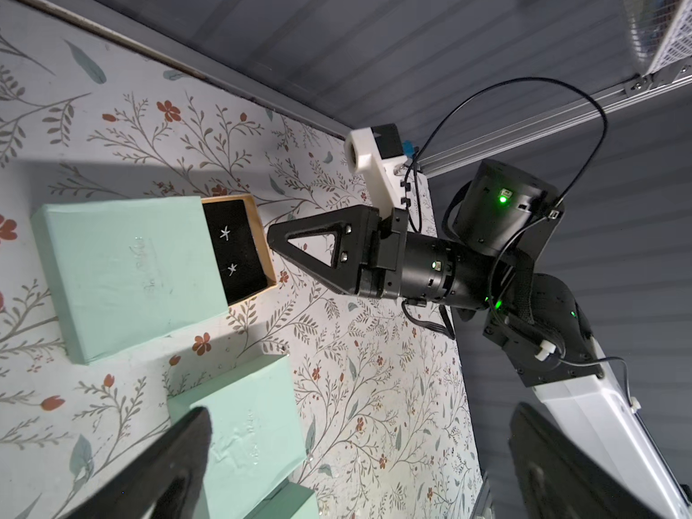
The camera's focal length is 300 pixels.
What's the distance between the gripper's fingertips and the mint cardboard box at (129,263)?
Approximately 185mm

